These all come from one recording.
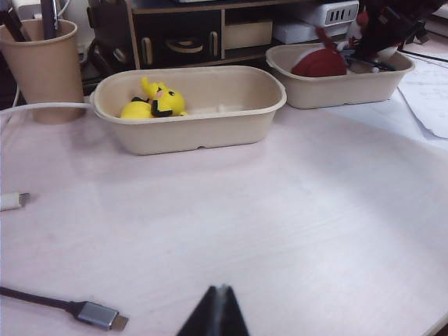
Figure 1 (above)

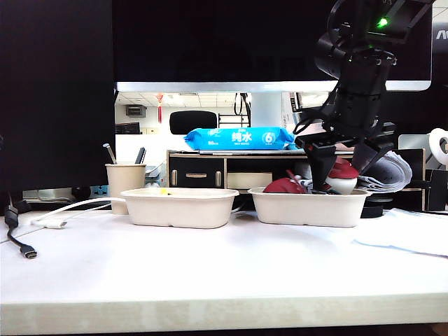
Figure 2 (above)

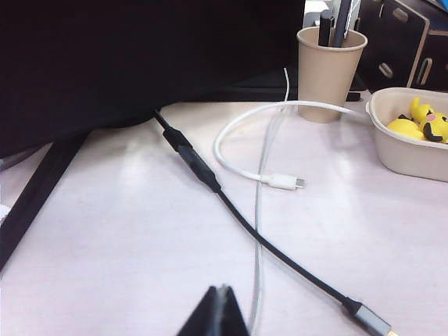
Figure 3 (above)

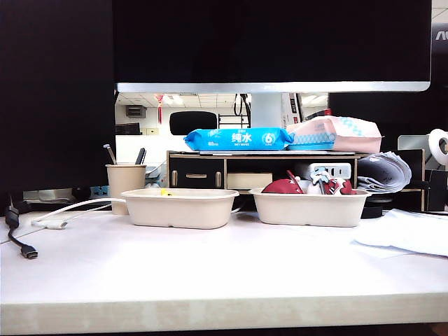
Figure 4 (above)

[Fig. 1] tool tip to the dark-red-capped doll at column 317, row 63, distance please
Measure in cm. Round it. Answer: 35
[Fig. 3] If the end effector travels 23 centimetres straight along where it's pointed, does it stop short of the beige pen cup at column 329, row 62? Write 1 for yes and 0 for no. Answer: 1
